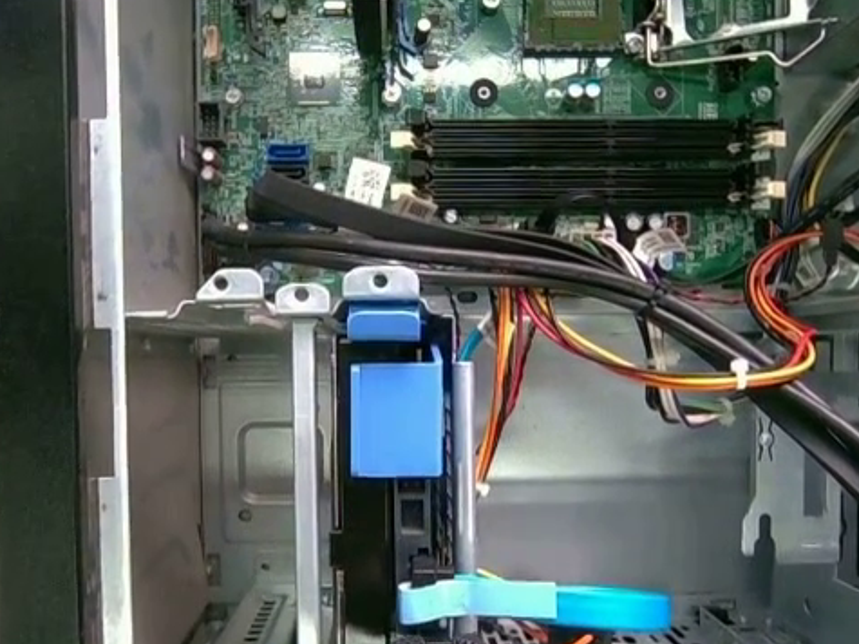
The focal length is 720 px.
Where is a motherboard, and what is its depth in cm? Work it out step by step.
Location: (478, 76)
Edge pixels: (199, 111), (774, 111)
Span in pixels = 774 - 199 = 575 px
Physical span ~ 24.2 cm
Distance = focal length * physical span / span in pixels = 720 * 24.2 / 575 = 30.3 cm
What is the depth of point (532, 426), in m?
0.323
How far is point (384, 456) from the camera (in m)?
0.164
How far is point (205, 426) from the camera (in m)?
0.317
